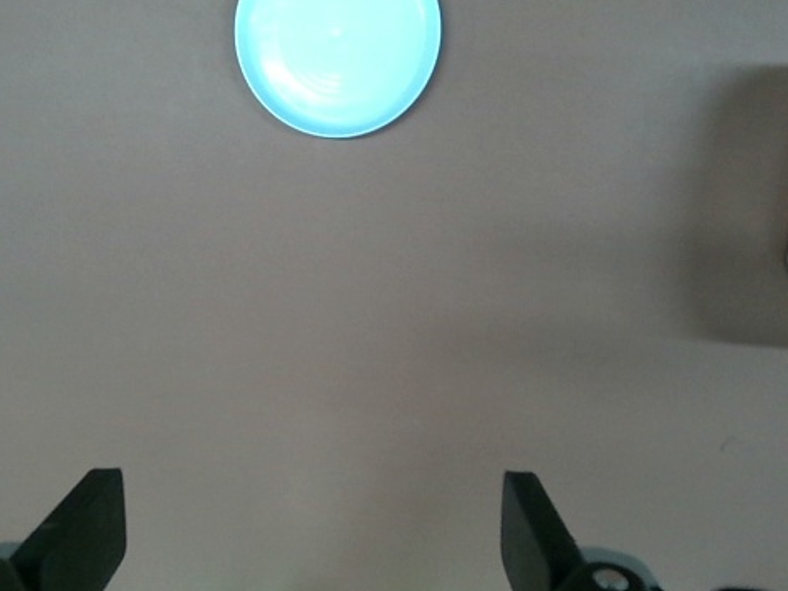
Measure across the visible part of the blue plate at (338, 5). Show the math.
Actual size ≈ 18.5 cm
Edges: (235, 29), (441, 29)
Size in pixels = 441 − 235 = 206 px
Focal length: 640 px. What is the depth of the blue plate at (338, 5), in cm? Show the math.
Distance = focal length × actual size ÷ size in pixels = 640 × 18.5 ÷ 206 = 57.5 cm
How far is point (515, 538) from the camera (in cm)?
14.1
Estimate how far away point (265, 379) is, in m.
0.657
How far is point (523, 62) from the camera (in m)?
0.581
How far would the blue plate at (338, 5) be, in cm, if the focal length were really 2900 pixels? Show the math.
Distance = focal length × actual size ÷ size in pixels = 2900 × 18.5 ÷ 206 = 260.4 cm
